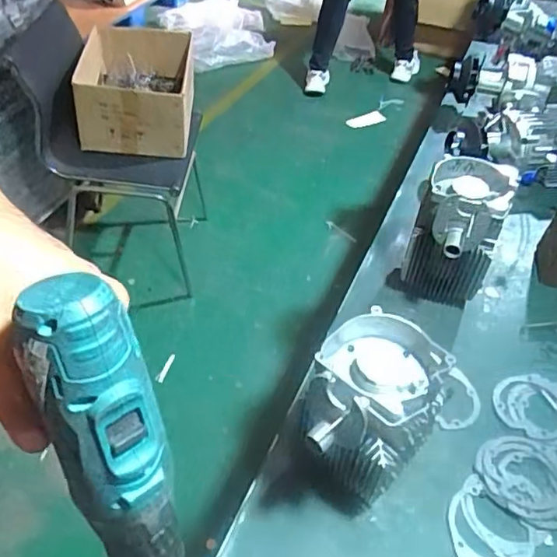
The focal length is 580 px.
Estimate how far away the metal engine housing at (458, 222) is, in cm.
88.4
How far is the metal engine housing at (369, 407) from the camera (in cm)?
65.4
